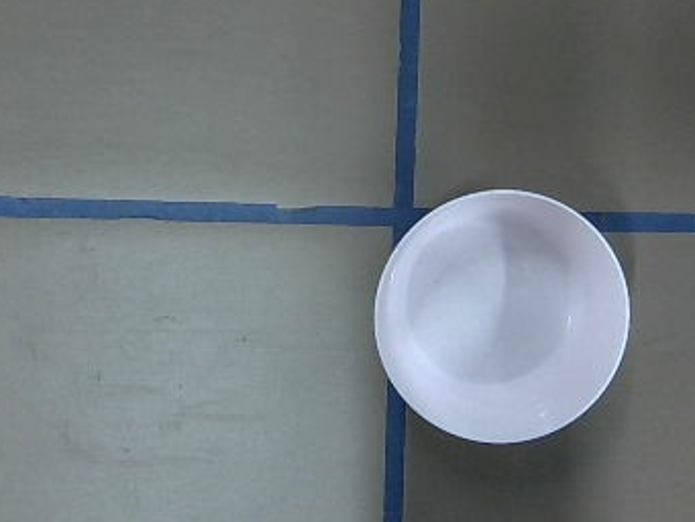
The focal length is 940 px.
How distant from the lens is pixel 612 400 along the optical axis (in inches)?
19.28

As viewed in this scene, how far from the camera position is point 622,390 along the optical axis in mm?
489

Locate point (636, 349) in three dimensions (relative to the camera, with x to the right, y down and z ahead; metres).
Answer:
(0.150, 0.046, 0.486)

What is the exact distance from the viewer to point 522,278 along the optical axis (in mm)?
479

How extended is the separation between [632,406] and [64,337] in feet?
0.96

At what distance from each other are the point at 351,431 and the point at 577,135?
19.0 cm

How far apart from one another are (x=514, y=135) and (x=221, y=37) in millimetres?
155

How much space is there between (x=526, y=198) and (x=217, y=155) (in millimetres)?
155

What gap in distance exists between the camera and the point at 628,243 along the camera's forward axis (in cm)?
47.9

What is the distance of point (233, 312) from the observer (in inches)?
19.09

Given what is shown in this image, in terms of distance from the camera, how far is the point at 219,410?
1.613ft

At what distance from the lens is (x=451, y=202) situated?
436 mm

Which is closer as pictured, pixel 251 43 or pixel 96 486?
pixel 251 43

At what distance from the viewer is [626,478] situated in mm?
495

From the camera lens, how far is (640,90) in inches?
18.45

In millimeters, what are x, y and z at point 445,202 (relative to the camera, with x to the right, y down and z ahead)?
(50, -30, 476)

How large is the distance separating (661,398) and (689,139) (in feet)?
0.44

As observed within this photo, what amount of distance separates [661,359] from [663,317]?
0.88 inches

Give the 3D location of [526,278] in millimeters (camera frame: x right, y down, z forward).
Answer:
(91, 9, 478)
